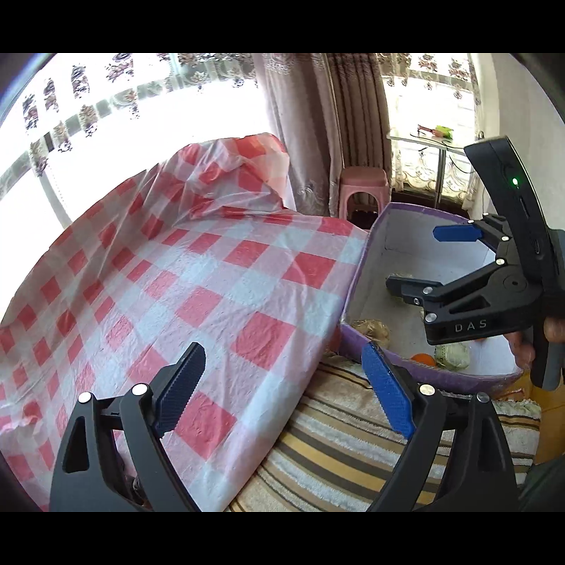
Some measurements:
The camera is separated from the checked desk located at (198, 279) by 12.6 in.
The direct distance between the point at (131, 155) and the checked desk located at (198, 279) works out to 22.3 in.
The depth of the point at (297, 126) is 32.3 in.
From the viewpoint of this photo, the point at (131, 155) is 18.6 in away.
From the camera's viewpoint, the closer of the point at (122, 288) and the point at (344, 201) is the point at (122, 288).
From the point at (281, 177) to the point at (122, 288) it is 16.2 in.
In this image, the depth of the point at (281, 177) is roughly 16.9 in.
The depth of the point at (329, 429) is 6.0 in.
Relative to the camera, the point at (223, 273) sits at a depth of 12.4 in.
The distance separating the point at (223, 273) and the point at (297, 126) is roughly 35.6 in.
